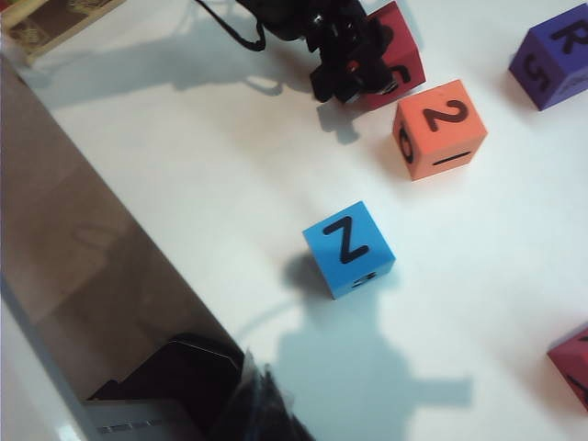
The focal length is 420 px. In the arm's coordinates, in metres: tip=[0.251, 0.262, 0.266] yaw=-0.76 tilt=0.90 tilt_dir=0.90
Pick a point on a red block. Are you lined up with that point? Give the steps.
Red block: at (571, 356)
Where the gripper would land if lowered vertically: (324, 372)
Offset right in the image ≈ 0.164 m
Offset up in the image ≈ 0.015 m
Image right, in the arm's axes = (cos(yaw), sin(yaw)) = (cos(-0.76), sin(-0.76)) = (0.725, -0.689)
Image up, in the arm's axes = (-sin(yaw), cos(yaw)) = (0.689, 0.725)
Move = offset right × image right + offset up × image up = 0.164 × (0.725, -0.689) + 0.015 × (0.689, 0.725) = (0.129, -0.102) m
Target = tip + move = (0.251, 0.262) + (0.129, -0.102) = (0.380, 0.160) m
Distance to move = √(0.129² + (-0.102)²) = 0.164 m
Lined up (within 0.02 m)? 0.164 ≥ 0.02, so no
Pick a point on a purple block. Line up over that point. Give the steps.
Purple block: at (549, 63)
Where the gripper would land if lowered vertically: (324, 372)
Offset right in the image ≈ 0.177 m
Offset up in the image ≈ 0.230 m
Image right, in the arm's axes = (cos(yaw), sin(yaw)) = (cos(-0.76), sin(-0.76)) = (0.725, -0.689)
Image up, in the arm's axes = (-sin(yaw), cos(yaw)) = (0.689, 0.725)
Move = offset right × image right + offset up × image up = 0.177 × (0.725, -0.689) + 0.230 × (0.689, 0.725) = (0.287, 0.045) m
Target = tip + move = (0.251, 0.262) + (0.287, 0.045) = (0.538, 0.307) m
Distance to move = √(0.287² + 0.045²) = 0.291 m
Lined up already (within 0.02 m)? 0.291 ≥ 0.02, so no
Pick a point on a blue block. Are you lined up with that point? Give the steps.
Blue block: at (352, 253)
Where the gripper would land if lowered vertically: (324, 372)
Offset right in the image ≈ 0.023 m
Offset up in the image ≈ 0.080 m
Image right, in the arm's axes = (cos(yaw), sin(yaw)) = (cos(-0.76), sin(-0.76)) = (0.725, -0.689)
Image up, in the arm's axes = (-sin(yaw), cos(yaw)) = (0.689, 0.725)
Move = offset right × image right + offset up × image up = 0.023 × (0.725, -0.689) + 0.080 × (0.689, 0.725) = (0.072, 0.042) m
Target = tip + move = (0.251, 0.262) + (0.072, 0.042) = (0.323, 0.304) m
Distance to move = √(0.072² + 0.042²) = 0.083 m
Lined up (within 0.02 m)? 0.083 ≥ 0.02, so no
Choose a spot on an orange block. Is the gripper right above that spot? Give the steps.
Orange block: at (439, 132)
Where the gripper would land if lowered vertically: (324, 372)
Offset right in the image ≈ 0.089 m
Offset up in the image ≈ 0.171 m
Image right, in the arm's axes = (cos(yaw), sin(yaw)) = (cos(-0.76), sin(-0.76)) = (0.725, -0.689)
Image up, in the arm's axes = (-sin(yaw), cos(yaw)) = (0.689, 0.725)
Move = offset right × image right + offset up × image up = 0.089 × (0.725, -0.689) + 0.171 × (0.689, 0.725) = (0.182, 0.063) m
Target = tip + move = (0.251, 0.262) + (0.182, 0.063) = (0.433, 0.325) m
Distance to move = √(0.182² + 0.063²) = 0.193 m
Lined up (within 0.02 m)? 0.193 ≥ 0.02, so no
